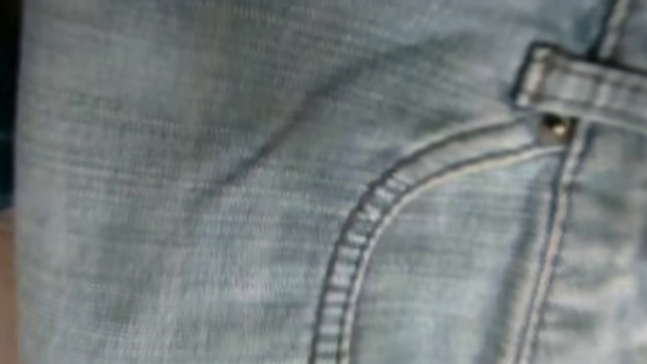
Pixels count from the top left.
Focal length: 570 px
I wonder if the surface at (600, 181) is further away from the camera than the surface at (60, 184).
yes
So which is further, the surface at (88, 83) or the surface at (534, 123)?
The more distant is the surface at (534, 123).
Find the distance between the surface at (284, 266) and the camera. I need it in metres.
About 0.124 meters.
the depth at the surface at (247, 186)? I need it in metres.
Its depth is about 0.117 meters.
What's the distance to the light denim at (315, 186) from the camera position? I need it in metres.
0.121 meters, roughly.
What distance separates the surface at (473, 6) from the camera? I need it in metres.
It's 0.112 meters away.
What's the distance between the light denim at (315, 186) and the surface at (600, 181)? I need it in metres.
roughly 0.065 meters
